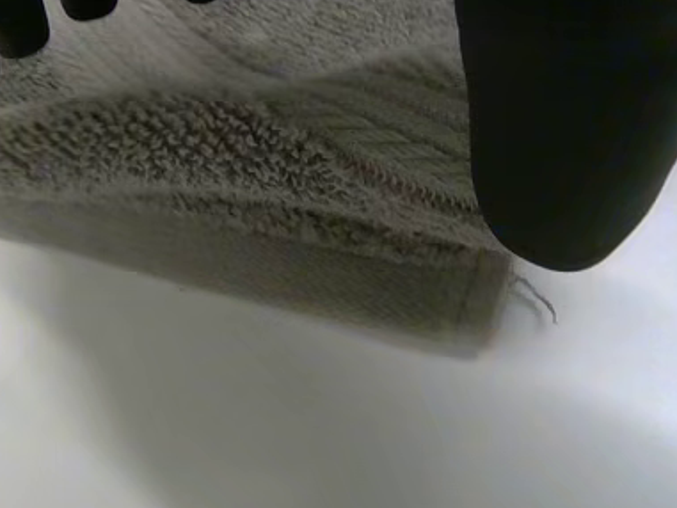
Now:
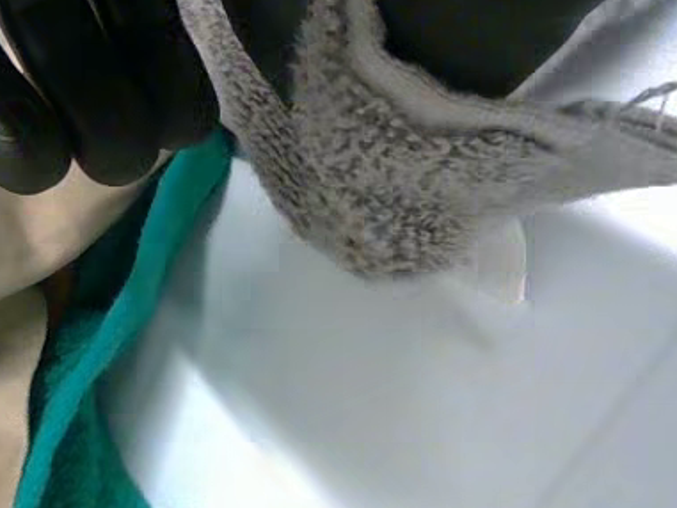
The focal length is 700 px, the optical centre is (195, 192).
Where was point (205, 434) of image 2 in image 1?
out of view
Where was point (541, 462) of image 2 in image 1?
out of view
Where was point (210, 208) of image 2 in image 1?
out of view
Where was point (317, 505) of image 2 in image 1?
out of view
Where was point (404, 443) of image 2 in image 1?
out of view
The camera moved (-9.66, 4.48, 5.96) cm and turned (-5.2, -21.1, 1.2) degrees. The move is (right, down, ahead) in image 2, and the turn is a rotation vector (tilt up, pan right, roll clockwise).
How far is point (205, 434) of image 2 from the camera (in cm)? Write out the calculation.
Same point in image 1: out of view, so can't triangulate
Depth by eye ≈ 18.9 cm
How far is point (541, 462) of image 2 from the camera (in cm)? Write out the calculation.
Same point in image 1: out of view, so can't triangulate
Depth by eye ≈ 12.9 cm
